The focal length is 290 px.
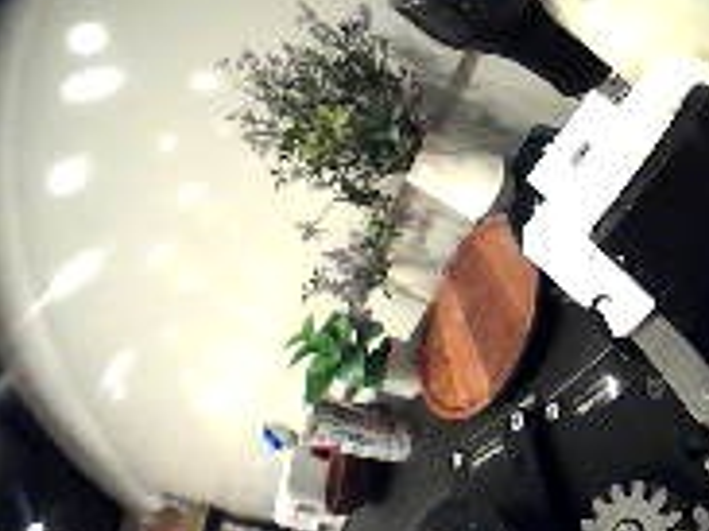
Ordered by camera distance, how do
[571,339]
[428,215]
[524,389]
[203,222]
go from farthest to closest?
[203,222], [428,215], [524,389], [571,339]

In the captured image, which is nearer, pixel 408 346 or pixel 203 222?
pixel 408 346

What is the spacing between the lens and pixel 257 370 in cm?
84.3

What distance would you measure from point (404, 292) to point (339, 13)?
0.50 metres

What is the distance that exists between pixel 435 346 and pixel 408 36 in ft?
1.66

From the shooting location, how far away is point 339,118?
0.32 m

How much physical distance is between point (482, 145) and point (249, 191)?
1.526 ft

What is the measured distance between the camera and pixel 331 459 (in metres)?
0.62

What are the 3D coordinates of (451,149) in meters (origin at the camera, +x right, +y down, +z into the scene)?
(0.126, -0.160, 0.367)

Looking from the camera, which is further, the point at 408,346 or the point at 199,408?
the point at 199,408

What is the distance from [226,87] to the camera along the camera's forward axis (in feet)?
1.63

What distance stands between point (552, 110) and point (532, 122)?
4.6cm

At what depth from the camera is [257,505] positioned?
1528mm

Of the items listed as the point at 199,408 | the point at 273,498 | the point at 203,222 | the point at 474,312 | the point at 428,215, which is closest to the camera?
the point at 474,312

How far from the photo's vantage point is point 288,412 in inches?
36.57

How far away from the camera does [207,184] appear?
59.7 centimetres

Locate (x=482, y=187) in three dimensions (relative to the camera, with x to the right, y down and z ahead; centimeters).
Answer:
(17.3, -11.0, 37.1)

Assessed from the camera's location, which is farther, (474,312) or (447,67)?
(447,67)

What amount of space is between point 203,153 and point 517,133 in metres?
0.62

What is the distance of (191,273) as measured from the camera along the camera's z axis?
2.333 feet

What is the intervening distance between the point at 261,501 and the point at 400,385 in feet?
5.75

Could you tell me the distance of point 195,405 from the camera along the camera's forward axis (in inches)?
39.06

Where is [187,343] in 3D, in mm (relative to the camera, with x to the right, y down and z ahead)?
(-511, 226, 834)
